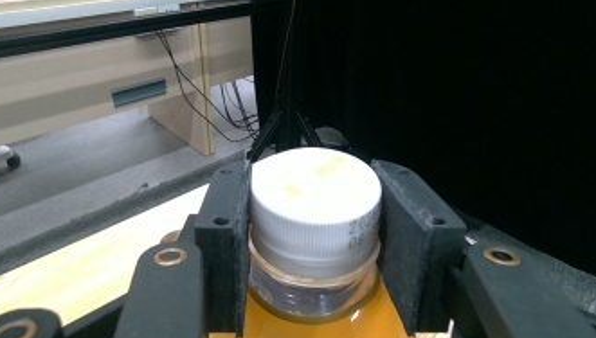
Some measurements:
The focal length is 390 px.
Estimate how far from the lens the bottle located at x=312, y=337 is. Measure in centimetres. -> I'd estimate 9 cm.
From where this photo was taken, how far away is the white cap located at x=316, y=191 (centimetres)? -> The depth is 9 cm.
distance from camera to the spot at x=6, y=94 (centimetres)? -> I'd say 114 cm.
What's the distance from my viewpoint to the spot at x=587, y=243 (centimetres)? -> It's about 120 cm away.
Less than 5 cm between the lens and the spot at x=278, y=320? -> no
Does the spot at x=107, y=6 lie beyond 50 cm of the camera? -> yes
